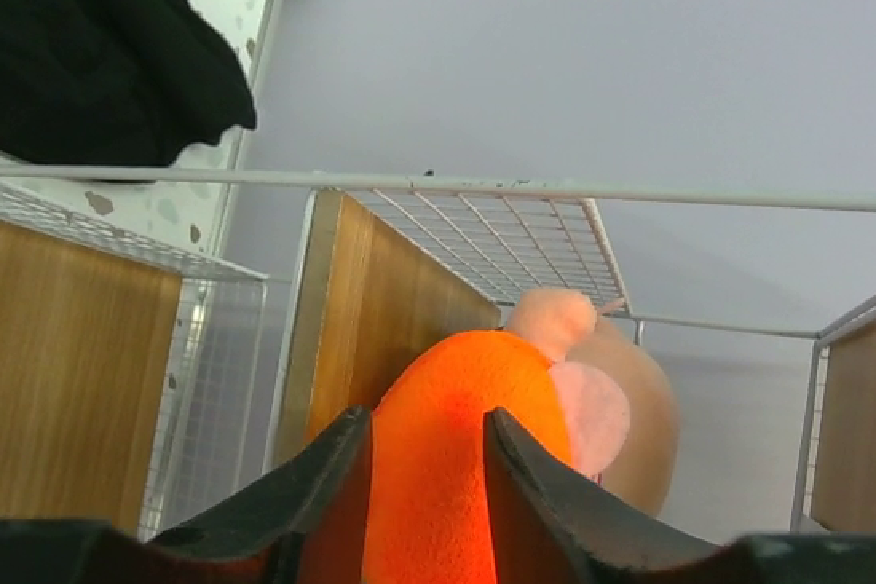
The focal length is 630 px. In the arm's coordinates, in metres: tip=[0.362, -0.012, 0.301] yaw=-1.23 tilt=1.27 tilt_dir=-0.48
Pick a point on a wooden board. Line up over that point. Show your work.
Wooden board: pixel (40, 334)
Where the gripper would land: left of the picture
Offset right in the picture: about 0.096 m
Offset up in the picture: about -0.013 m
Picture right, in the arm's axes = (cos(yaw), sin(yaw)) = (cos(-1.23), sin(-1.23)) = (0.334, -0.942)
Picture up, in the arm's axes = (-sin(yaw), cos(yaw)) = (0.942, 0.334)
Move = offset right * picture right + offset up * picture up = 0.096 * (0.334, -0.942) + (-0.013) * (0.942, 0.334) = (0.020, -0.095) m
Target = tip + move = (0.362, -0.012) + (0.020, -0.095) = (0.382, -0.107) m
Distance to move = sqrt(0.020^2 + (-0.095)^2) = 0.097 m
Lined up already (within 0.02 m)? 0.097 >= 0.02, so no
